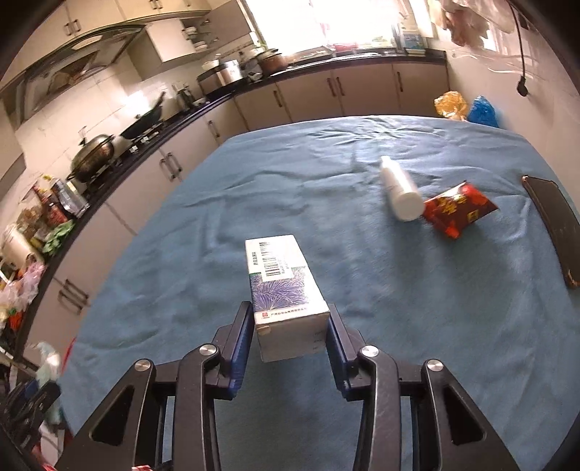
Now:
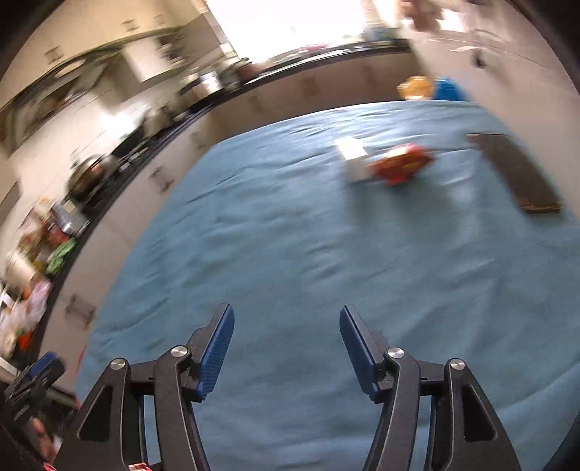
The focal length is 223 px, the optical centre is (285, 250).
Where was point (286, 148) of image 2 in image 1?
[313, 156]
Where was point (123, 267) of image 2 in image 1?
[114, 270]
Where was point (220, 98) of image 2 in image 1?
[241, 87]
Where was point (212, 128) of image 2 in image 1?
[230, 118]
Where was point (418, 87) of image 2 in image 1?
[453, 103]
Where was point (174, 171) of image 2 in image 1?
[186, 158]
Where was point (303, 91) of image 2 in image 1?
[329, 90]
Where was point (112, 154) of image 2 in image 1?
[122, 135]
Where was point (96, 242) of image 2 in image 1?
[95, 226]
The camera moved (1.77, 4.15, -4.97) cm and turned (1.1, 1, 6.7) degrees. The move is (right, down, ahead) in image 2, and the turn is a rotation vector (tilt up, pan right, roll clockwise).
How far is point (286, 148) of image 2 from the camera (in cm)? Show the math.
In image 1: (313, 156)
Lens distortion: too large to triangulate
Estimated depth ≈ 36.1 cm
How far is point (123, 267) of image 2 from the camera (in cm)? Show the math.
In image 1: (114, 270)
Lens distortion: too large to triangulate
Estimated depth ≈ 33.9 cm
